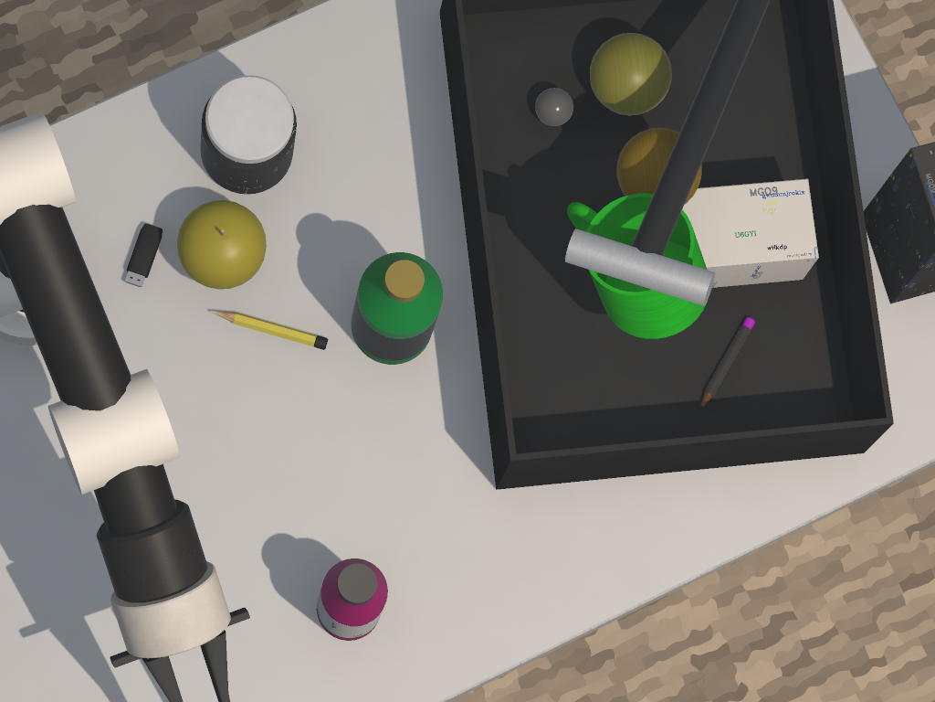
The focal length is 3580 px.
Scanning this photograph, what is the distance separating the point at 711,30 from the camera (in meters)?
2.952

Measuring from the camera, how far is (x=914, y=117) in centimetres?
377.4

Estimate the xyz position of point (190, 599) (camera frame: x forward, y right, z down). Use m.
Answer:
(2.626, -0.203, 0.182)

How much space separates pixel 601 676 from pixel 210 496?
2.879ft

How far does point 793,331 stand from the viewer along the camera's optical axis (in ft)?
9.518

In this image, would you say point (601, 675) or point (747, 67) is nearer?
point (747, 67)

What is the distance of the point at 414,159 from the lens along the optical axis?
2909 millimetres

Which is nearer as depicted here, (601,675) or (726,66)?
(726,66)

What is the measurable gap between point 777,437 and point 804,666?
35.69 inches

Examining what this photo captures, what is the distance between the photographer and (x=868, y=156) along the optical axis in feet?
9.653

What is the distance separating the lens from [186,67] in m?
2.910

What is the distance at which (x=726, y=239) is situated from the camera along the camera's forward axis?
2835mm

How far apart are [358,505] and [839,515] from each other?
0.955m

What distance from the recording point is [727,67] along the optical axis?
280.1 centimetres

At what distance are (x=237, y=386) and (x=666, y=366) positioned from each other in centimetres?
34.5

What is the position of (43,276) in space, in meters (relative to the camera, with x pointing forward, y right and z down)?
(2.571, -0.305, -0.053)

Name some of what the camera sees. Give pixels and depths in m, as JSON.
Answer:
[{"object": "pen", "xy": [727, 360], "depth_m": 2.882}, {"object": "ball", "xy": [554, 107], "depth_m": 2.894}]
